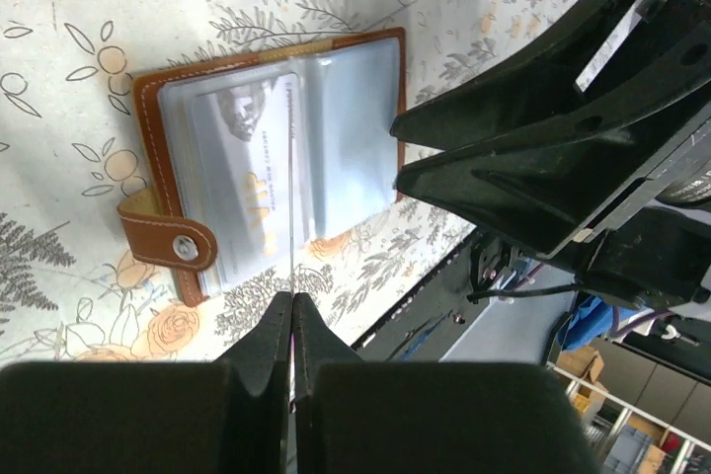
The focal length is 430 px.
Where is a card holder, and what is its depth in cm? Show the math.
Location: (329, 94)
Edge pixels: (249, 53), (284, 251)
Size in the image = √((284 - 249)² + (251 - 53)²) = 201 px
Actual size ≈ 9.3 cm
Distance from the camera = focal length × actual size / size in the image = 430 × 9.3 / 201 = 19.9 cm
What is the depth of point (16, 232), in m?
0.14
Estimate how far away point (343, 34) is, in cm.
20.8
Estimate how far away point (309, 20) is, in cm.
19.2
